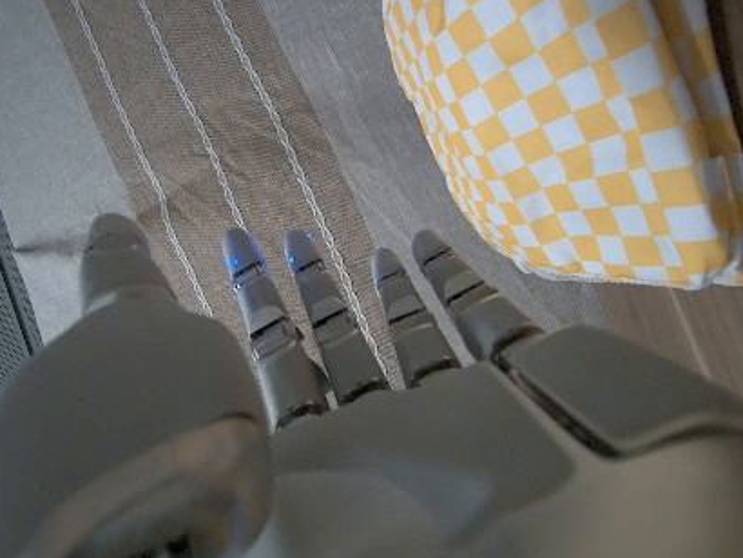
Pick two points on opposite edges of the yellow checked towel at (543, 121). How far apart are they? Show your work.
Actual size ≈ 22.3 cm
Edge pixels: (421, 121), (733, 121)
Size in the image = 733 - 421 = 312 px
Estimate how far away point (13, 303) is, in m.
1.358
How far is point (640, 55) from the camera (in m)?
0.189
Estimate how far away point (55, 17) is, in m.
0.686
